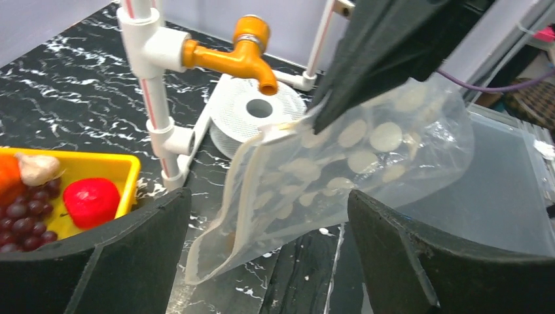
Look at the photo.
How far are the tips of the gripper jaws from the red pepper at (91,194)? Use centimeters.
about 36.1 centimeters
